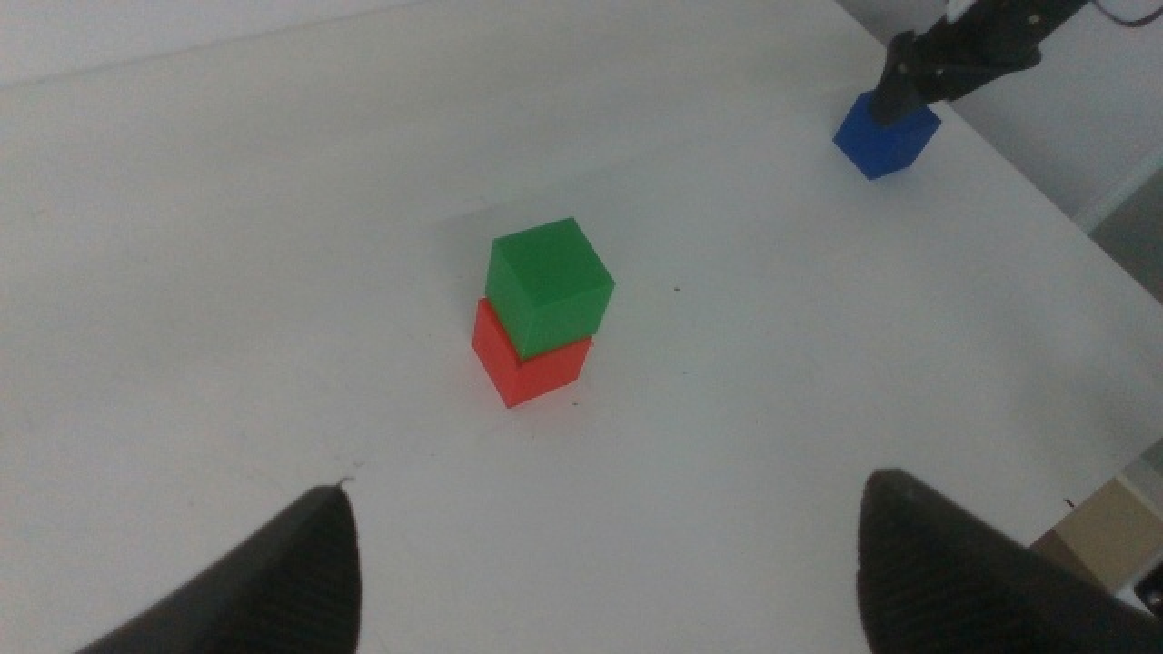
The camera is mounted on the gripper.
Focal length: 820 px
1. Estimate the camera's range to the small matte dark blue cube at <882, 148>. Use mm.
644 millimeters
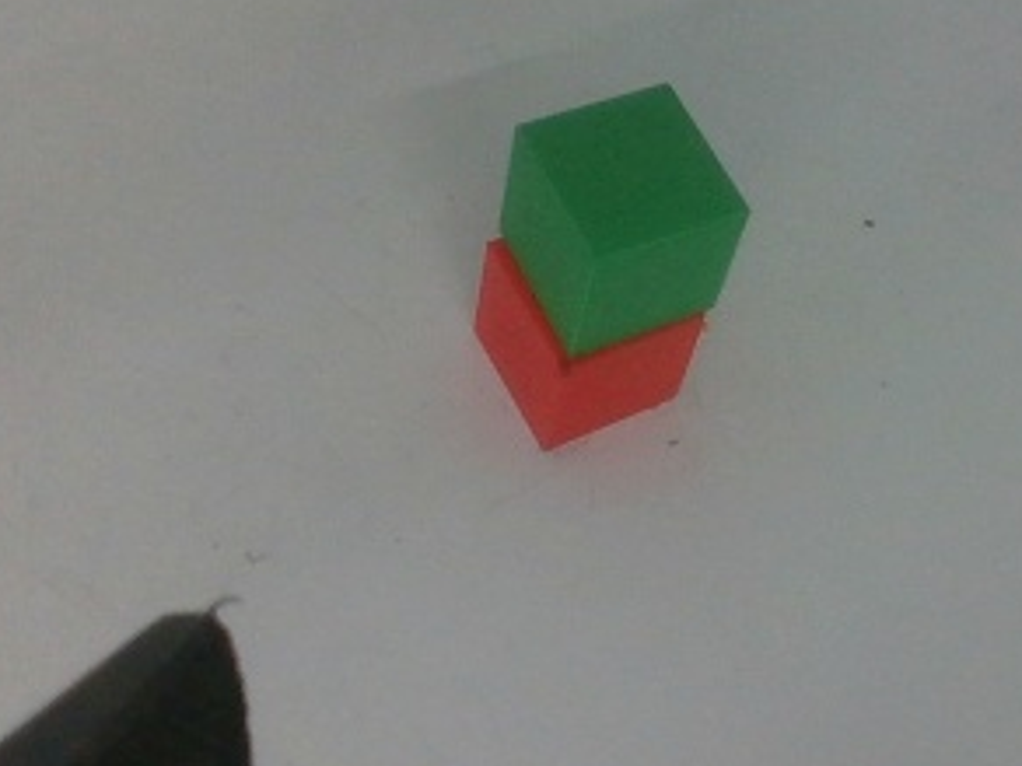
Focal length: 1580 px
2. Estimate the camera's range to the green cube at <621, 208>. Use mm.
424 millimeters
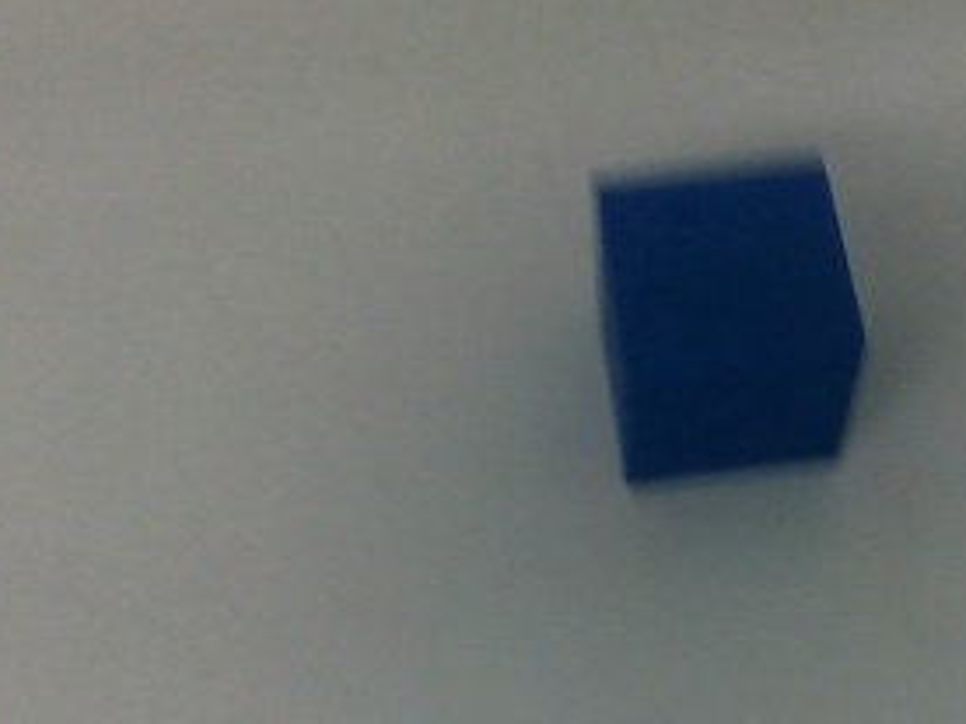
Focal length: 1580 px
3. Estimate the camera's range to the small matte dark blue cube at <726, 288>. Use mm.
320 millimeters
